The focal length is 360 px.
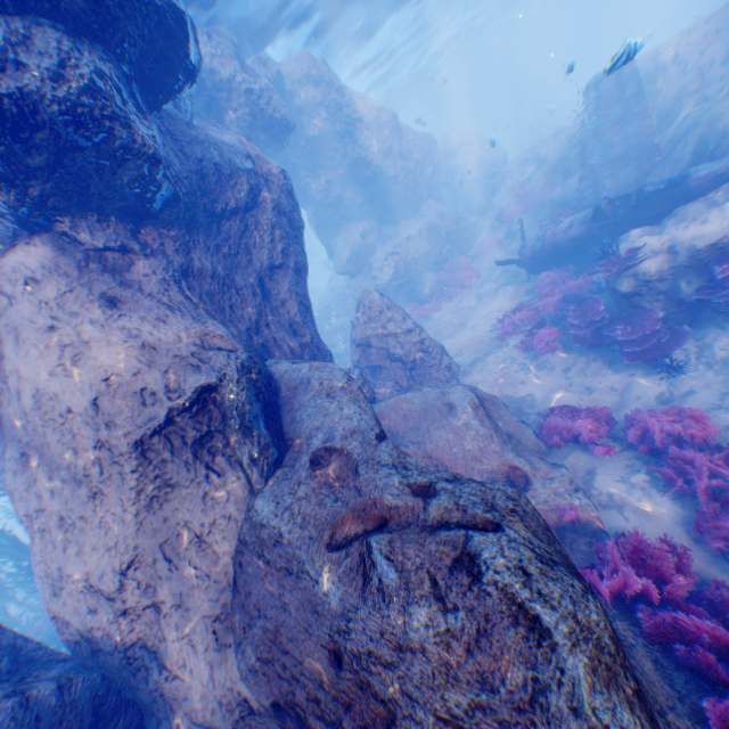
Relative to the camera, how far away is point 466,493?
3781mm

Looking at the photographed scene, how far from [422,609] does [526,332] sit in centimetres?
1114

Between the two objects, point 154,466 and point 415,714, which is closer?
point 415,714

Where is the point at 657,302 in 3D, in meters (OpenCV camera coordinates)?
(7.10, -1.50, 8.82)

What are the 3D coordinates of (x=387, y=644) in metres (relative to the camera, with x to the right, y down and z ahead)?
(0.18, 2.21, 2.88)

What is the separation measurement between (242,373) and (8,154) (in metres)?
3.91

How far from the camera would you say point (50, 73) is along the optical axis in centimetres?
436

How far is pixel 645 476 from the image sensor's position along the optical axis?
21.1 ft

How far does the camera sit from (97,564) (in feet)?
14.8

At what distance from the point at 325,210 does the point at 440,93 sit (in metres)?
41.3

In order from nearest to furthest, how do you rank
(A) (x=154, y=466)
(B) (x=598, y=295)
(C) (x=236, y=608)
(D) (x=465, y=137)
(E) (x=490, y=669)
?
(E) (x=490, y=669)
(C) (x=236, y=608)
(A) (x=154, y=466)
(B) (x=598, y=295)
(D) (x=465, y=137)

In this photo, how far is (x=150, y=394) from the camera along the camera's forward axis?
468cm

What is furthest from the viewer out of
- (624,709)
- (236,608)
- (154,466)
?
(154,466)

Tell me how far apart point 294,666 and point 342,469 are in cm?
202

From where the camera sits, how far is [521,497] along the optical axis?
12.5 ft

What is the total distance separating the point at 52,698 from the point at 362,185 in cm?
2116

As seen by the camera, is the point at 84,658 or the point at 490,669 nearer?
the point at 490,669

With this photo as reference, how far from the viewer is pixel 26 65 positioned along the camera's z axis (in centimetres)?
423

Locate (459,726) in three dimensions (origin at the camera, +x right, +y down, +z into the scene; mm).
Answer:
(654, 2486, 2506)

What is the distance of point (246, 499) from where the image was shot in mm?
4688

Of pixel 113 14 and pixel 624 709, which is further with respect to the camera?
pixel 113 14

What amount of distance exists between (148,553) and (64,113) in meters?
5.51

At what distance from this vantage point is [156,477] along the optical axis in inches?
181
